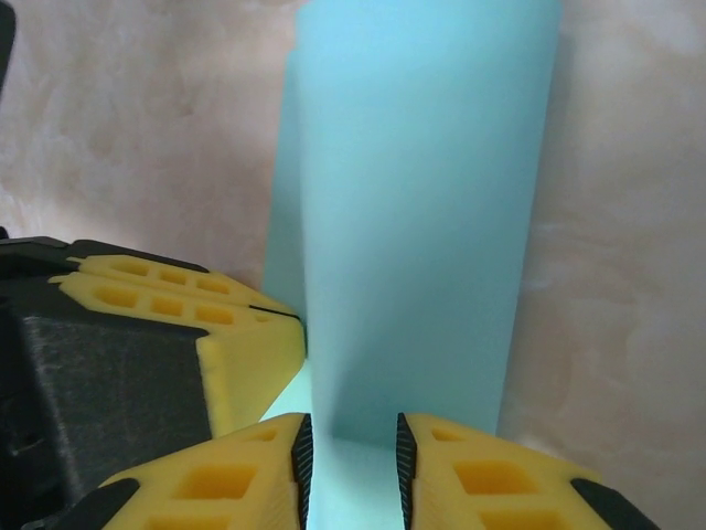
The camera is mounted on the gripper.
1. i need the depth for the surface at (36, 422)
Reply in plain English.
Seen from the camera, the surface at (36, 422) lies at a depth of 3.8 in.
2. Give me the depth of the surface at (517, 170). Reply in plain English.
By my estimate, the surface at (517, 170) is 3.8 in from the camera.
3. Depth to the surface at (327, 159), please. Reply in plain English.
Seen from the camera, the surface at (327, 159) lies at a depth of 4.6 in.
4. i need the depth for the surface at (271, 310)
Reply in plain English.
The z-distance from the camera to the surface at (271, 310) is 5.1 in.
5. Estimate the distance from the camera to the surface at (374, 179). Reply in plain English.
The camera sees the surface at (374, 179) at a depth of 4.3 in.
